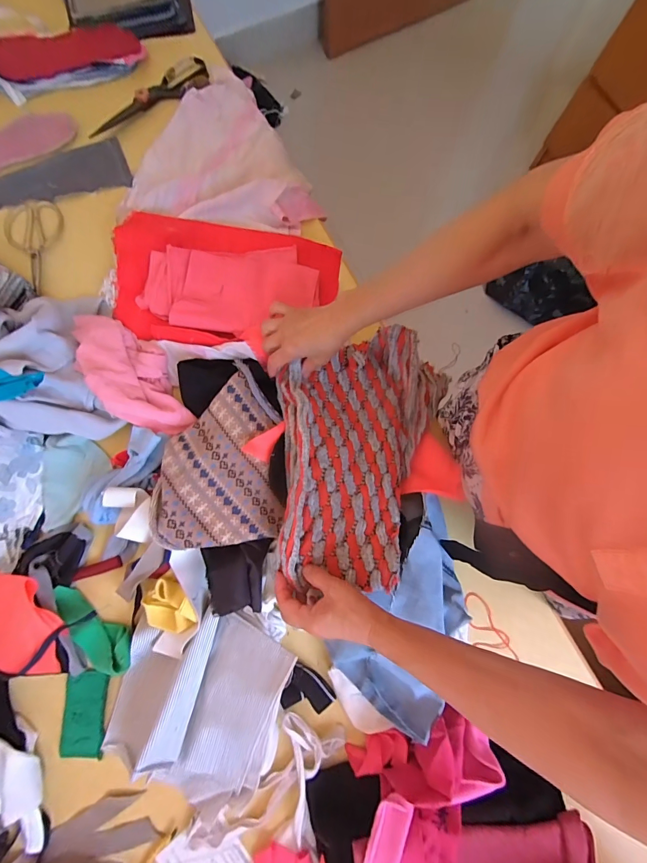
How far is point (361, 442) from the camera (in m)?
0.459
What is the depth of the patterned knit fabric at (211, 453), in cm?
49.2
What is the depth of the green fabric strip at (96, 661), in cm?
49.3
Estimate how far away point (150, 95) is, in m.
0.632
